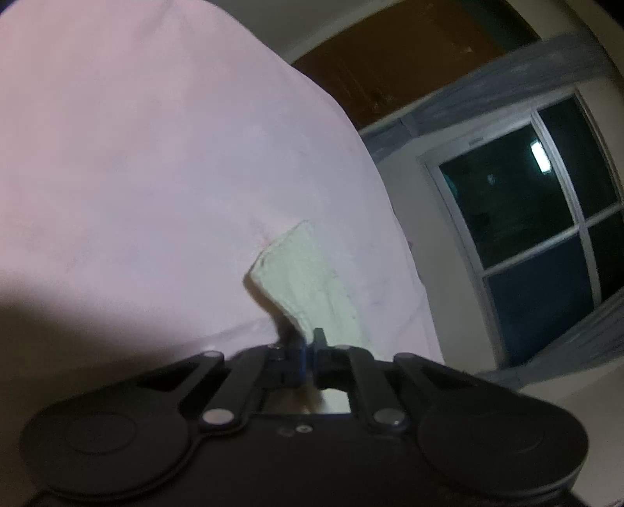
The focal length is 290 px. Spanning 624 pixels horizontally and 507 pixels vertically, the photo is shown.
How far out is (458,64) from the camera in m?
1.358

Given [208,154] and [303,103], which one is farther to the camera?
[303,103]

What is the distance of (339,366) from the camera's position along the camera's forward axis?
10.4 centimetres

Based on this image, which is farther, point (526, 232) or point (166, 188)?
point (526, 232)

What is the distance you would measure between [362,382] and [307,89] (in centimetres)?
33.2

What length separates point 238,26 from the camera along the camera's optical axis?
198 mm

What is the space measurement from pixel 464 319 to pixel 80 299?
202.4 centimetres

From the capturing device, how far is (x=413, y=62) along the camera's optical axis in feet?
4.854

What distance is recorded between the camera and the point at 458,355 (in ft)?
5.729

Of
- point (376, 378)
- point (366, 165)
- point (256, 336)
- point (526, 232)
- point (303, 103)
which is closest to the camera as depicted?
point (376, 378)

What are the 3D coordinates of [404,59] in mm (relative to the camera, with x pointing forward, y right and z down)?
(1502, 658, -1377)

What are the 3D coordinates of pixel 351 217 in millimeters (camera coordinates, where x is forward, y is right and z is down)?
(272, 43, -46)

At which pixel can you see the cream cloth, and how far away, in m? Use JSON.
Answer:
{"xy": [308, 281], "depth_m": 0.161}

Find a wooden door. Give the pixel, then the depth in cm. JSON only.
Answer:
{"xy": [390, 70], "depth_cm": 156.2}

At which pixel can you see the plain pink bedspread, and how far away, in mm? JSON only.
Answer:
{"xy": [156, 176], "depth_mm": 97}

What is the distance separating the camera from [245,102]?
169 mm

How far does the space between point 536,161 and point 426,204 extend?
876 millimetres

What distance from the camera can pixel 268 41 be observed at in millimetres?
1683

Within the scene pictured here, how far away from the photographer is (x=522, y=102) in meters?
1.259

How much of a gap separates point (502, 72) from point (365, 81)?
36.67 inches
